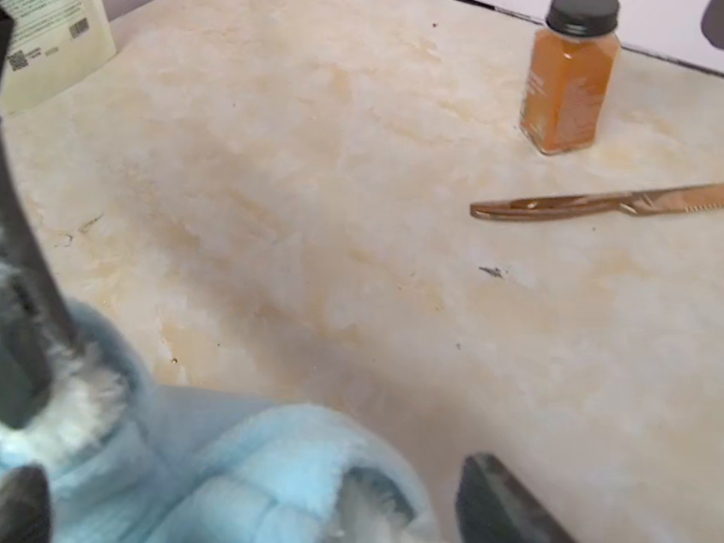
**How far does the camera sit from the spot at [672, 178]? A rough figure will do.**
Around 0.45 meters.

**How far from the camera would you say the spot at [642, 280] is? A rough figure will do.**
Around 0.39 meters.

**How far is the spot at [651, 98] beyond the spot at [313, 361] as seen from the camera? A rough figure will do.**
Around 0.16 meters.

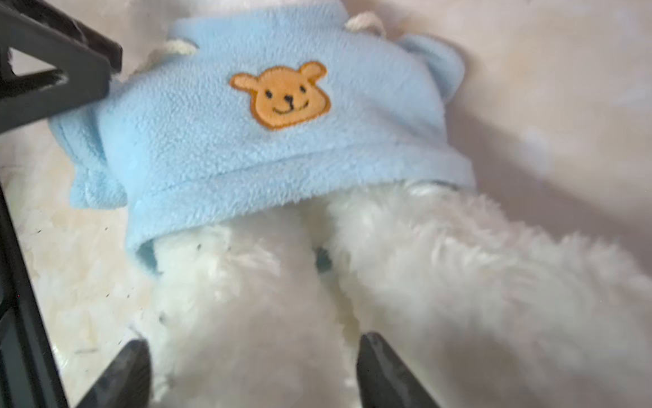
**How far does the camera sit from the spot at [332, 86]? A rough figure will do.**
Around 0.15 meters.

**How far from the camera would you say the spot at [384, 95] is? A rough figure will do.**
Around 0.16 meters.

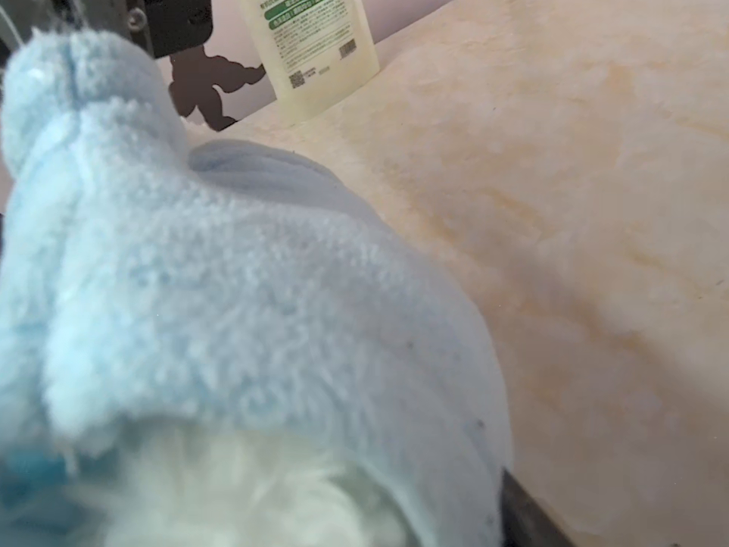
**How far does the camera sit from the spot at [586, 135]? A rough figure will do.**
Around 0.43 meters.

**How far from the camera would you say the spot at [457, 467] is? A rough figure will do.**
Around 0.07 meters.

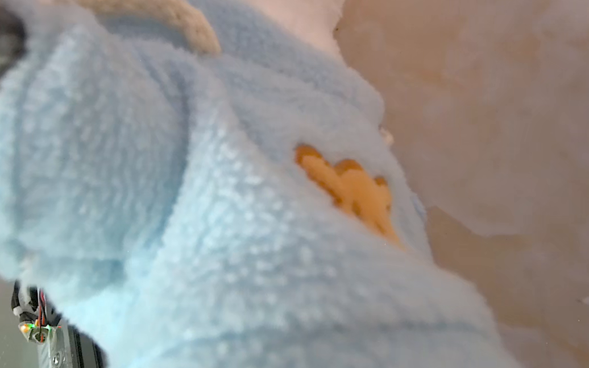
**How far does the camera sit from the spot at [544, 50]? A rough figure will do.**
Around 0.13 meters.

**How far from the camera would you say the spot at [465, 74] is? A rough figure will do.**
Around 0.15 meters.

